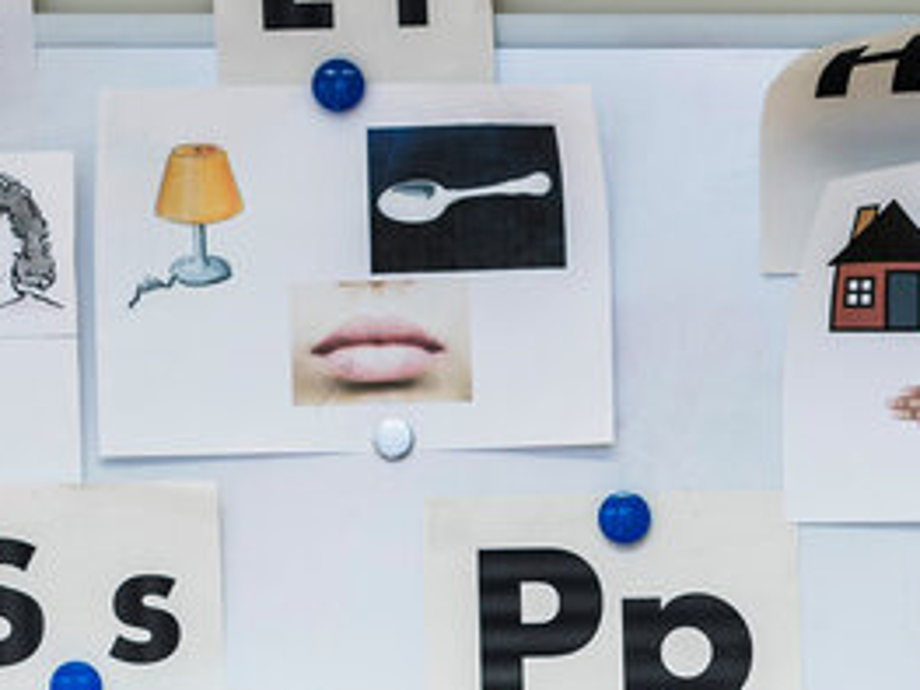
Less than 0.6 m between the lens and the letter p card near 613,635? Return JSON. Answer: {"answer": false}
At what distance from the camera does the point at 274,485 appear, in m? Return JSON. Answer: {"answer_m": 1.39}
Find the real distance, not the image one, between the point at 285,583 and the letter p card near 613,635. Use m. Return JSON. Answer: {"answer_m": 0.19}
